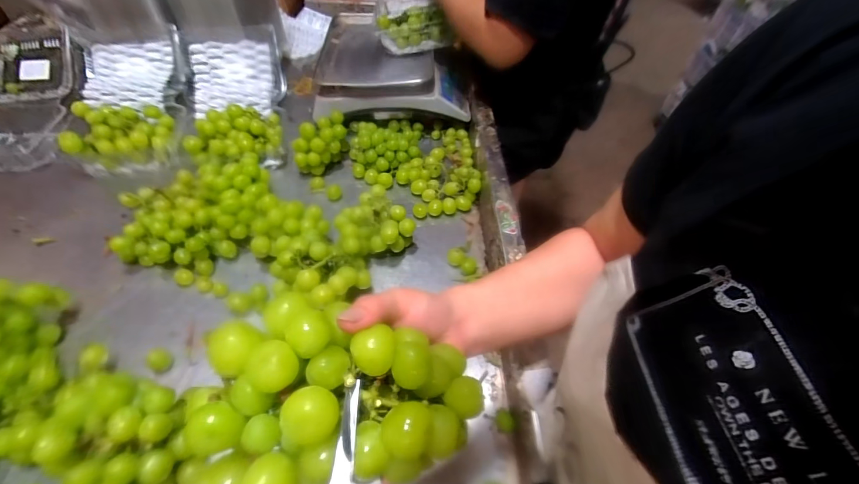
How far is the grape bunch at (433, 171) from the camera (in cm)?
70.8
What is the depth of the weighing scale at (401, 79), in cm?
84.7
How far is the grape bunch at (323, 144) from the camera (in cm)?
70.0
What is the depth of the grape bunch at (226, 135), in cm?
68.0
